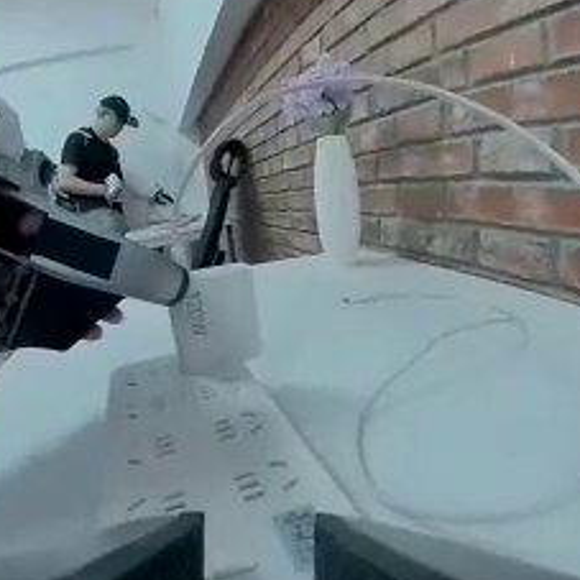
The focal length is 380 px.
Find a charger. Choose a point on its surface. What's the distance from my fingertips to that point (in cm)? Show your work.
Where the fingertips would meet: pixel (228, 510), depth ~ 10.7 cm
Charger: pixel (221, 320), depth ~ 24.4 cm
Forward = object depth - fingertip depth = 24.4 - 10.7 = 13.7 cm
Right of the fingertips ~ -1.3 cm
Down from the fingertips ~ -5.9 cm
Distance = sqrt(forward**2 + right**2 + down**2) = sqrt(13.7**2 + (-1.3)**2 + (-5.9)**2) = 15.0 cm
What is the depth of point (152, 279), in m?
0.205
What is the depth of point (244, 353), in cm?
25.5
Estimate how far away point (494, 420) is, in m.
0.202
